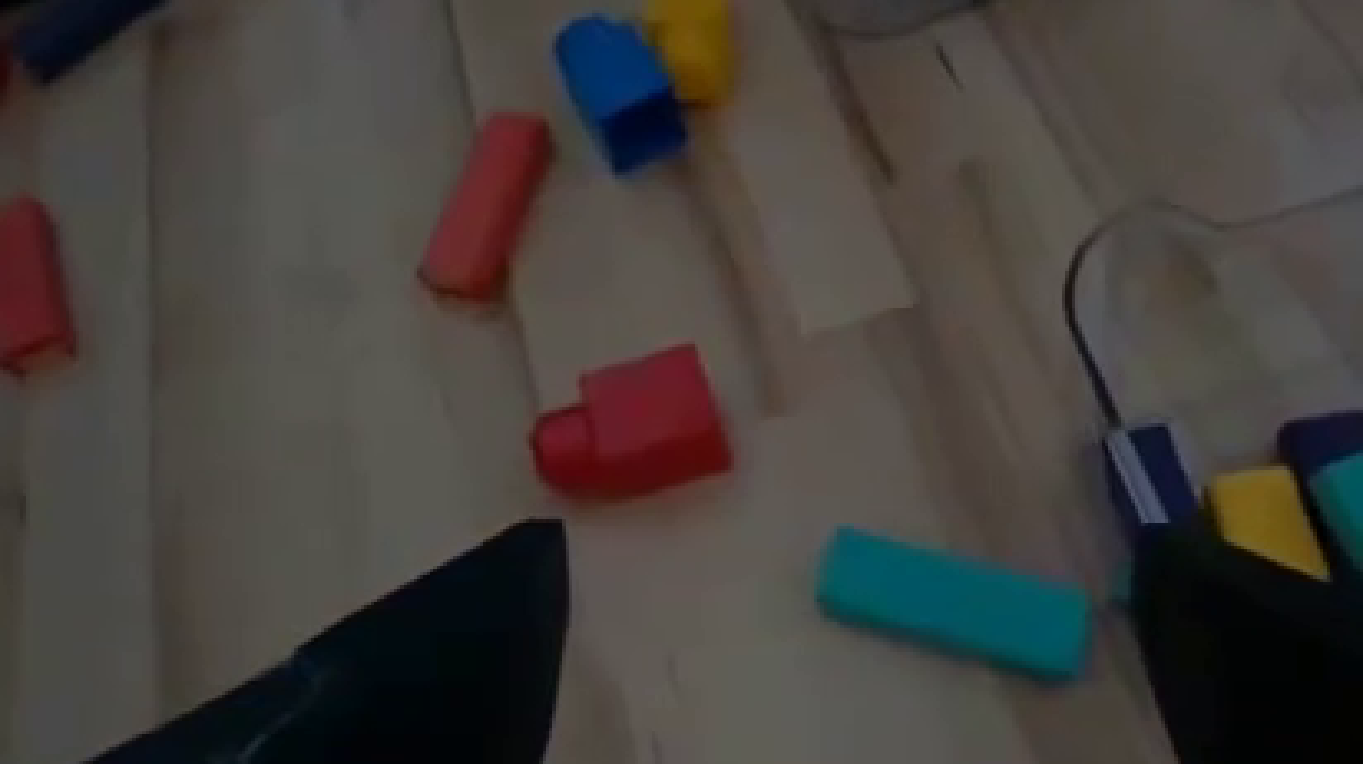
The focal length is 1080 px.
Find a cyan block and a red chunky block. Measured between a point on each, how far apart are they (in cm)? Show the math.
Cyan block: pixel (954, 603), depth ~ 30.6 cm
Red chunky block: pixel (640, 421), depth ~ 32.6 cm
Offset in the image plane ~ 10.5 cm
Depth offset = 32.6 - 30.6 = 2.0 cm
Straight-line distance = sqrt(offset in the image plane**2 + depth offset**2) = sqrt(10.5**2 + 2.0**2) = 10.7 cm
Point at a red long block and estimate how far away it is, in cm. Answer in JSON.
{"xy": [487, 206], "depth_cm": 39.4}
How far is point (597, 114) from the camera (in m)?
0.387
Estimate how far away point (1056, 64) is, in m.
0.415
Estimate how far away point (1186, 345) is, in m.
0.351
